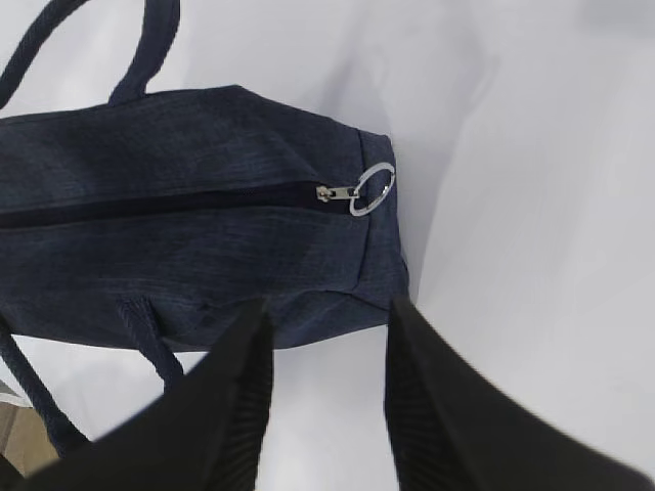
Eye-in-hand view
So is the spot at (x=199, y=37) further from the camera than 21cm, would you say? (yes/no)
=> yes
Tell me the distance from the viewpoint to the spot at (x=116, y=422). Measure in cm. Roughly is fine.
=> about 46cm
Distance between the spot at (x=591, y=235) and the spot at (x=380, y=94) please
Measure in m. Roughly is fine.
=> about 0.17m
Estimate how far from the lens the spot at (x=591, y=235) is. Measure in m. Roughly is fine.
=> about 0.29m
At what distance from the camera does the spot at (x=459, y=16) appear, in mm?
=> about 345mm
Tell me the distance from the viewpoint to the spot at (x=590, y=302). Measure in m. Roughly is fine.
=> about 0.29m
